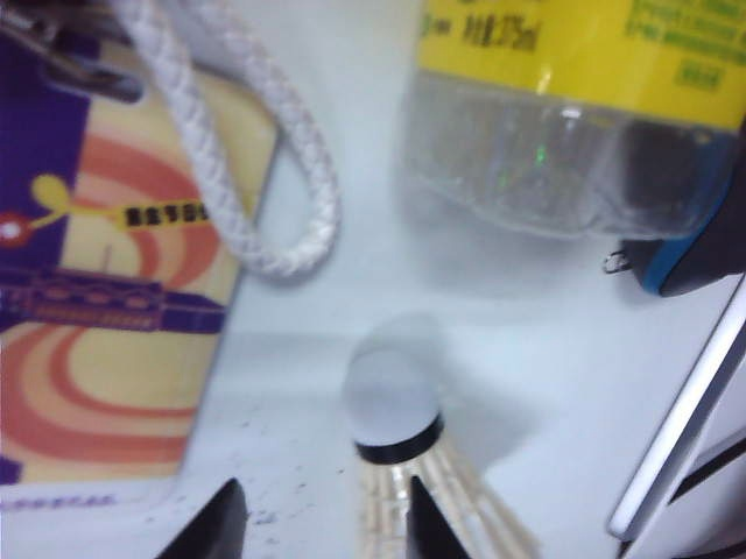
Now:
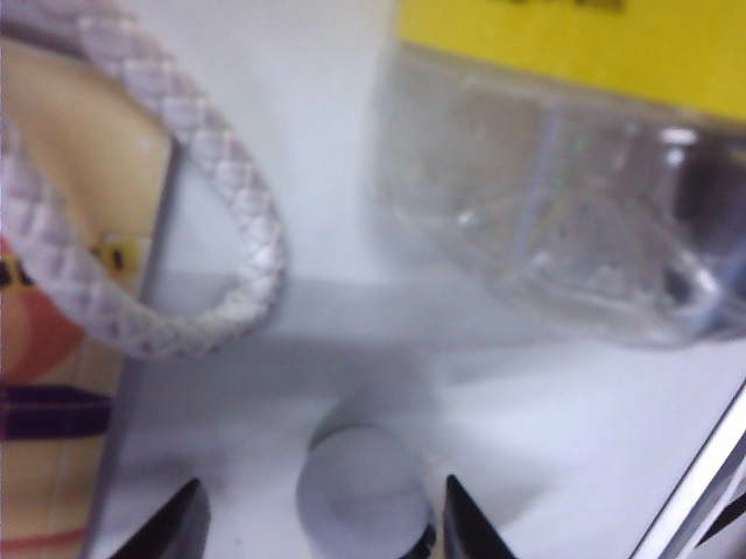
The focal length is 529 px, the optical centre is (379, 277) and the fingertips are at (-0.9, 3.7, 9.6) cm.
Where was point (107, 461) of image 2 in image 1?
[217, 357]
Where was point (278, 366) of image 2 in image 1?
[331, 297]
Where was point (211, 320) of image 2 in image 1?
[294, 252]
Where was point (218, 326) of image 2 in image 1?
[299, 255]
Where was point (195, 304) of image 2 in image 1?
[282, 243]
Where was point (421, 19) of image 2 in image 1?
[432, 53]
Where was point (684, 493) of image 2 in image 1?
[658, 448]
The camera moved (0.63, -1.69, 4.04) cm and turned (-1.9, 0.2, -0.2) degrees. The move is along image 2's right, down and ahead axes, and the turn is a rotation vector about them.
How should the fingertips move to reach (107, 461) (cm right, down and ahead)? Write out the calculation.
Match in image 1: (217, 357)
Lens distortion: small
Corrected for the turn = (217, 357) rotated by (1.9, -0.2, 0.2) degrees = (215, 339)
Parallax in y = 339 - 461 = -122 px
Pixels from centre = 339 - 277 = 62 px
Depth = (focal length * move down - pixels from centre * move ahead) / parallax = (529 * (-1.69) - 62 * 4.04) / (-122) = (-894.01 - 250.48) / (-122) = -1144.49 / (-122) = 9.4 cm
Right of the camera = (x - centre x) * depth / focal length = (107 - 379) * 9.4 / 529 = -4.8 cm
Down from the camera = (y - centre y) * depth / focal length = (461 - 277) * 9.4 / 529 = 3.3 cm
Offset = (right, down, depth) - fingertips = (-4.8, 3.3, 9.4) - (-0.9, 3.7, 9.6) = (-3.9, -0.4, -0.2) cm
Would the fingertips close on that exact spot? maybe
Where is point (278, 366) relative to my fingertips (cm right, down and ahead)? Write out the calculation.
Match in image 1: (331, 297)
Lens distortion: small
Corrected for the turn = (331, 297) rotated by (1.9, -0.2, 0.2) degrees = (329, 279)
Parallax in y = 279 - 366 = -87 px
Pixels from centre = 279 - 277 = 2 px
Depth = (focal length * move down - pixels from centre * move ahead) / parallax = (529 * (-1.69) - 2 * 4.04) / (-87) = (-894.01 - 8.08) / (-87) = -902.09 / (-87) = 10.4 cm
Right of the camera = (x - centre x) * depth / focal length = (278 - 379) * 10.4 / 529 = -2.0 cm
Down from the camera = (y - centre y) * depth / focal length = (366 - 277) * 10.4 / 529 = 1.7 cm
Offset = (right, down, depth) - fingertips = (-2.0, 1.7, 10.4) - (-0.9, 3.7, 9.6) = (-1.1, -2.0, 0.8) cm
Would the fingertips close on that exact spot? no
